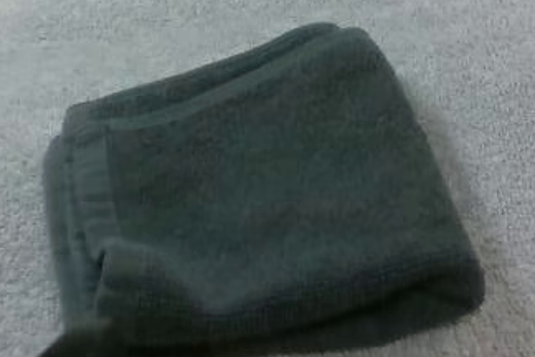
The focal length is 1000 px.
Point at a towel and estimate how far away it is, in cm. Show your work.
Location: (251, 204)
Endpoints: (59, 283), (431, 155)
Span in the image = √((431 − 59)² + (283 − 155)²) = 393 px
Real span ≈ 15.5 cm
Distance from the camera = focal length × real span ÷ span in the image = 1000 × 15.5 ÷ 393 = 39.4 cm
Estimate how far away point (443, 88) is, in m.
0.46
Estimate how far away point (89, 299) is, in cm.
37.3
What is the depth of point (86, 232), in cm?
38.9
